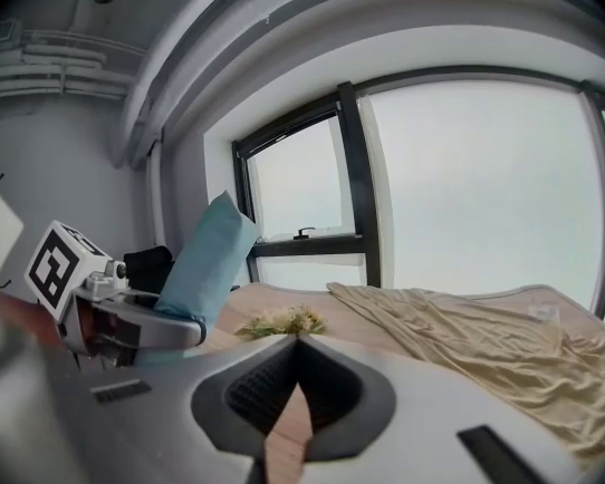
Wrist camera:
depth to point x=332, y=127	91.8 cm.
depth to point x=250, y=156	118.7 cm.
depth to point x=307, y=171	105.3 cm.
